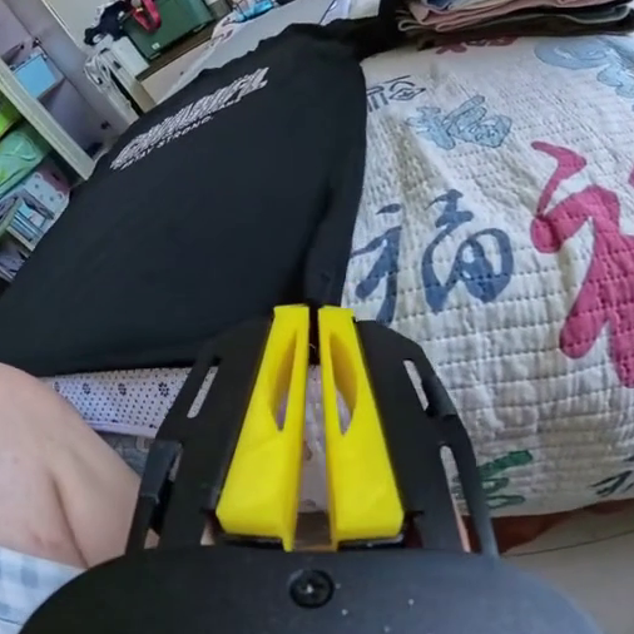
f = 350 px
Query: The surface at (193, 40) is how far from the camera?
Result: ~1.451 metres
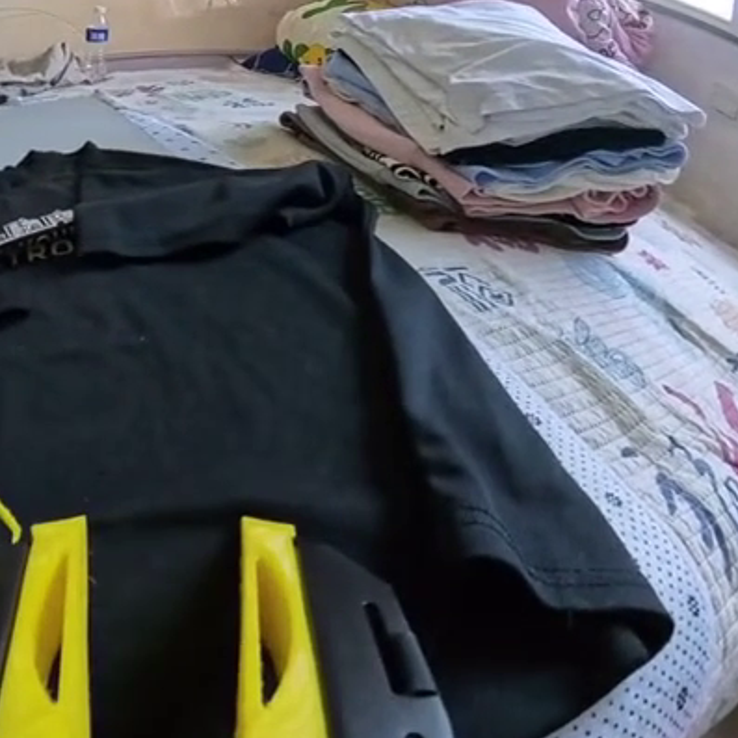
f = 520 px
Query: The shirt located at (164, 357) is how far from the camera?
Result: ~0.251 metres
